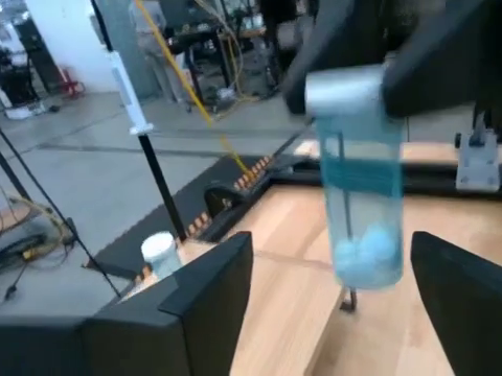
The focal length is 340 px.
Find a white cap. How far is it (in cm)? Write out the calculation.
Pixel: (159, 245)
Edges: (142, 252), (174, 239)
Size in pixels = √((174 − 142)² + (252 − 239)²) = 35 px
Actual size ≈ 2.7 cm
Distance from the camera = focal length × actual size / size in pixels = 340 × 2.7 / 35 = 26.2 cm
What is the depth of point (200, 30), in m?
3.90
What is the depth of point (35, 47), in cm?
487.6
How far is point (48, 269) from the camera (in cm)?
192.0
